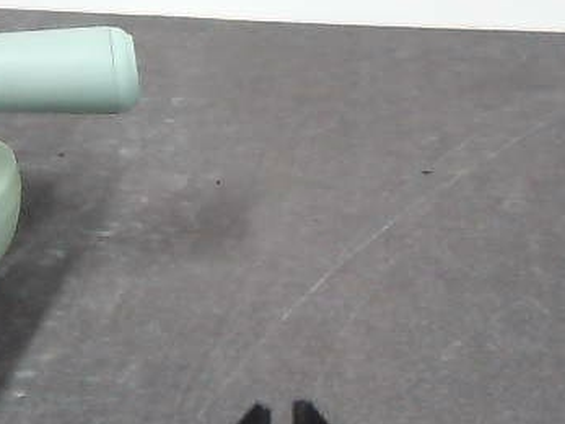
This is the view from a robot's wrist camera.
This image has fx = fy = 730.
- shallower of the stubby side handle at x=23, y=72 and the surface at x=360, y=320: The stubby side handle at x=23, y=72.
- the stubby side handle at x=23, y=72 → the surface at x=482, y=338 length: 21.6 cm.
- the surface at x=391, y=191 z distance from camera: 43.1 cm.
- the surface at x=245, y=113 camera distance: 52.2 cm.
- the surface at x=245, y=113 to the surface at x=197, y=49 dist: 13.5 cm.
- the surface at x=197, y=49 z-depth: 63.0 cm.
- real distance the surface at x=391, y=191 to the surface at x=360, y=320: 12.3 cm.
- est. distance the surface at x=541, y=348 to the surface at x=122, y=286: 19.1 cm.
